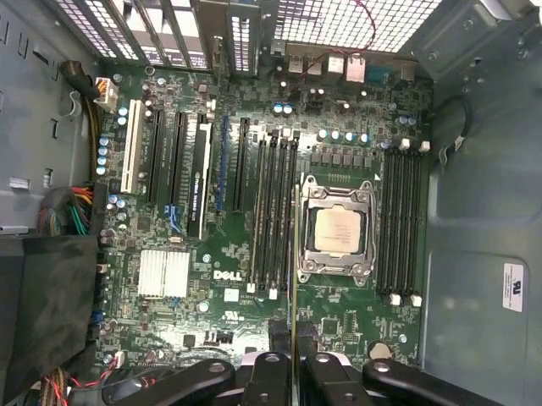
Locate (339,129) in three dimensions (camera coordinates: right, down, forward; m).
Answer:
(0.069, -0.078, 0.333)

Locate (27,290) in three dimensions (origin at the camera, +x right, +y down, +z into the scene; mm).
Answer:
(-147, 50, 202)

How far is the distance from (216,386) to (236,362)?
0.24 meters

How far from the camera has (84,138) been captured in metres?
0.30

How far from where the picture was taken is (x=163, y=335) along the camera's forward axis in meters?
0.31

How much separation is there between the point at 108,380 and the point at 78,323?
77 mm

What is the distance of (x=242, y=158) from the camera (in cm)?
31.8

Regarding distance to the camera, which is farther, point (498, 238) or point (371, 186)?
point (371, 186)

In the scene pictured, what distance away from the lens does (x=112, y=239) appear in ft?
1.03

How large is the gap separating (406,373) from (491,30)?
226 millimetres

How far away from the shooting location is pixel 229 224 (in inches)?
12.66

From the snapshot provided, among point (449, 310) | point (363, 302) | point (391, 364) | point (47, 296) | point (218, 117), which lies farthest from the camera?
point (363, 302)

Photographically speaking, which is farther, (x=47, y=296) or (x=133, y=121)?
(x=133, y=121)

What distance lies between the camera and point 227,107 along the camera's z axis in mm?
328

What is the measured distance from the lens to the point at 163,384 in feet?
0.31

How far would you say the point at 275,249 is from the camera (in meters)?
0.32

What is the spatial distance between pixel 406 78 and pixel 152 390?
32.5 cm

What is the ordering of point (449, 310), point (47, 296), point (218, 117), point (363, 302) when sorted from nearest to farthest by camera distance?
point (47, 296) → point (218, 117) → point (449, 310) → point (363, 302)

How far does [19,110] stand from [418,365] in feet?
1.29

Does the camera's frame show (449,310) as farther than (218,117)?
Yes

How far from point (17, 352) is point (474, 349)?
1.025ft

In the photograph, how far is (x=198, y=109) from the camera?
1.068 feet

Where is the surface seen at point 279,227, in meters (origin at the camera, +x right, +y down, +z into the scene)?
(0.009, 0.019, 0.321)
